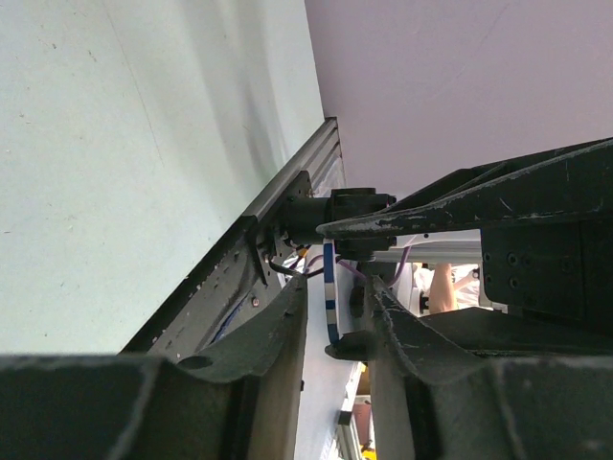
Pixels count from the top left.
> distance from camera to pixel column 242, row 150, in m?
around 0.468 meters
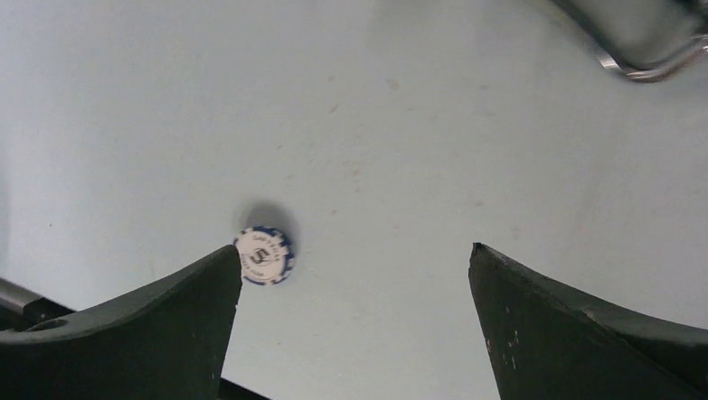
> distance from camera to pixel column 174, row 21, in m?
around 0.244 meters
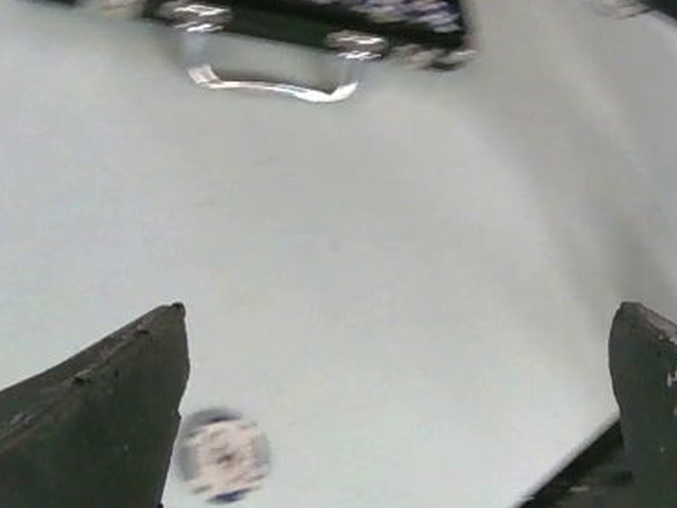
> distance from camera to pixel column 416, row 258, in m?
around 0.498 meters
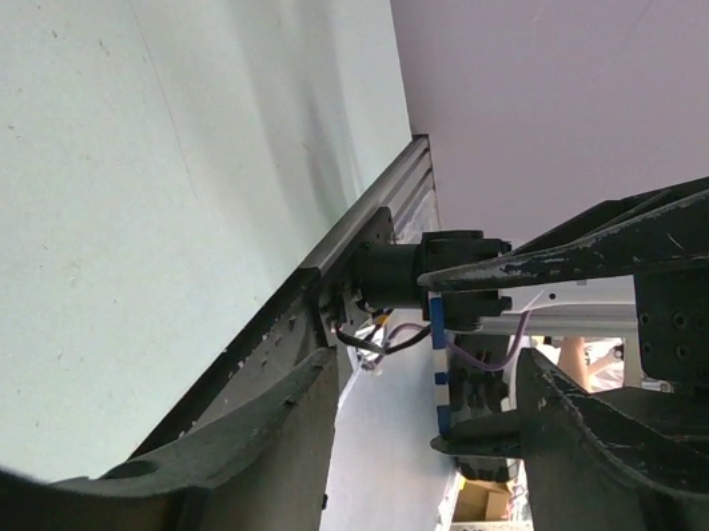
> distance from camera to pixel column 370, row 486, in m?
around 0.605 meters
